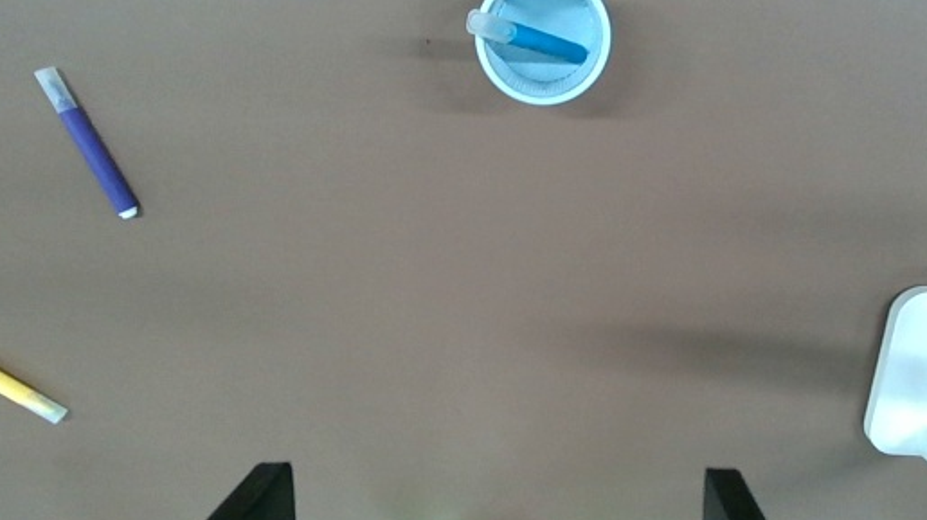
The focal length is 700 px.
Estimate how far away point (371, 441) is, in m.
0.67
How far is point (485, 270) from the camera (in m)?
0.62
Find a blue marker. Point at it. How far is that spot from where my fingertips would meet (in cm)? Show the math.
Where the fingertips would meet: pixel (505, 484), depth ≈ 16.4 cm
Blue marker: pixel (89, 143), depth ≈ 57.3 cm
Ahead = object depth - fingertip depth = 57.3 - 16.4 = 40.9 cm
Right of the fingertips ≈ -37.3 cm
Down from the fingertips ≈ -13.3 cm
Total distance = √(ahead² + right² + down²) = √(40.9² + (-37.3)² + (-13.3)²) = 56.9 cm
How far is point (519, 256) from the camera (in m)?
0.61
